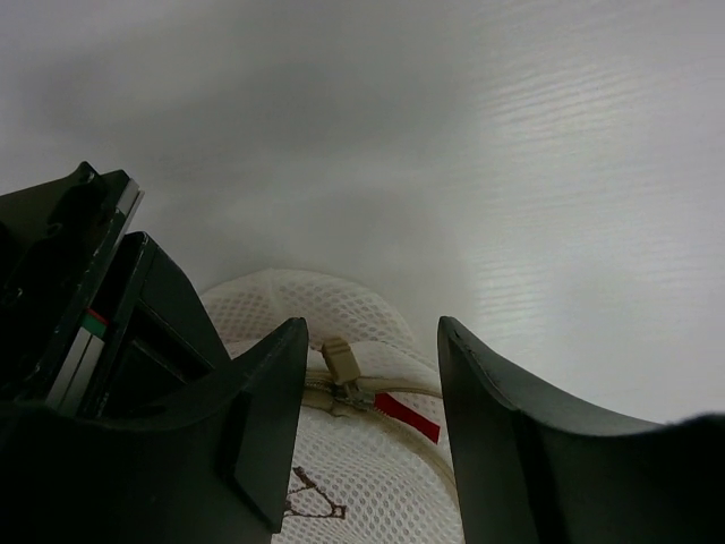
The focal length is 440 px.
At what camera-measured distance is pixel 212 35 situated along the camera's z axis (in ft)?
0.628

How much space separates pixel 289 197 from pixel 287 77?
5.5 cm

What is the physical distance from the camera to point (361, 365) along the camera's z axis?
226 millimetres

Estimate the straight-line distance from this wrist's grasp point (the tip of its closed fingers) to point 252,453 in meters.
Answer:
0.070

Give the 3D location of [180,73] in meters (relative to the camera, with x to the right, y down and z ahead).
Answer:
(-0.085, -0.091, 0.200)

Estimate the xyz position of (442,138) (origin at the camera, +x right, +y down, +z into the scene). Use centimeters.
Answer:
(3.3, -6.0, 19.7)

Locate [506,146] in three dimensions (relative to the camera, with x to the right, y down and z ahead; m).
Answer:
(0.061, -0.056, 0.195)

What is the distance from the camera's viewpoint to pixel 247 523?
0.276 feet

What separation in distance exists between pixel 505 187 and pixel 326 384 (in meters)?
0.127

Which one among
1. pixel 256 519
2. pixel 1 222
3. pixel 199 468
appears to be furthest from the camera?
pixel 1 222

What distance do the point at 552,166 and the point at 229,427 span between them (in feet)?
0.581

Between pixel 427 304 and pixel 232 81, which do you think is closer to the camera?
pixel 232 81

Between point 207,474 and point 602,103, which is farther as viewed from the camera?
point 602,103

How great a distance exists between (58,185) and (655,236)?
0.234 m

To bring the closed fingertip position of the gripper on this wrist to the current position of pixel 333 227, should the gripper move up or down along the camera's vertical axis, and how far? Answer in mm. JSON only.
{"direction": "up", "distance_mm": 42}

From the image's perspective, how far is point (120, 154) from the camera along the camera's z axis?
22.0 cm

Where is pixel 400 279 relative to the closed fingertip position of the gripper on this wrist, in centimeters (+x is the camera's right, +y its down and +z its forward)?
(1.6, -1.6, 8.0)

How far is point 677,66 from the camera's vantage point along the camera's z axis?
0.568 feet

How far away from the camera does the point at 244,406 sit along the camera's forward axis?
0.266 feet

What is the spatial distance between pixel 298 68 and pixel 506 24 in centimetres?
8.8

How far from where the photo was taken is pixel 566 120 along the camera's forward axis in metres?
0.187

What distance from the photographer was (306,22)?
0.603 feet

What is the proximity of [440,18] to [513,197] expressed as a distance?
0.082 metres

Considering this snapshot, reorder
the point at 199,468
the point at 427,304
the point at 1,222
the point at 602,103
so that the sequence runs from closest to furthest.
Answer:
the point at 199,468 < the point at 1,222 < the point at 602,103 < the point at 427,304

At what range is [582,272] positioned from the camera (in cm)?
21.5

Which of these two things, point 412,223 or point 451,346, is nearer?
point 451,346

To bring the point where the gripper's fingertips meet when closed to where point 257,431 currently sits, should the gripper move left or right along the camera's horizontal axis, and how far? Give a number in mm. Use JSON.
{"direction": "left", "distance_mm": 23}
